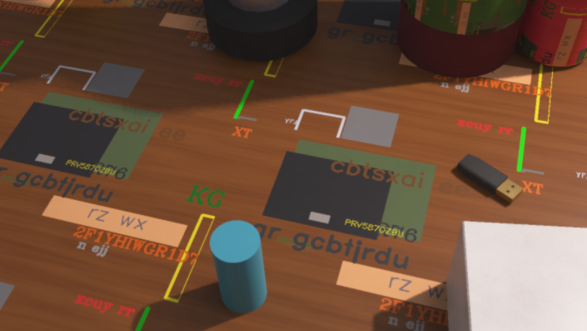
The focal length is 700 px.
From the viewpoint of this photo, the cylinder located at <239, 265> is 36 cm away.
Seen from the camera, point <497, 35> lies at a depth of 49 cm.
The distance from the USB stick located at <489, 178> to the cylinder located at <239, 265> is 18 cm.
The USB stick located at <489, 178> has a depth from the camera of 44 cm.
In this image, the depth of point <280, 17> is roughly 51 cm.
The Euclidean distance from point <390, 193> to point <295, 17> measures 15 cm.
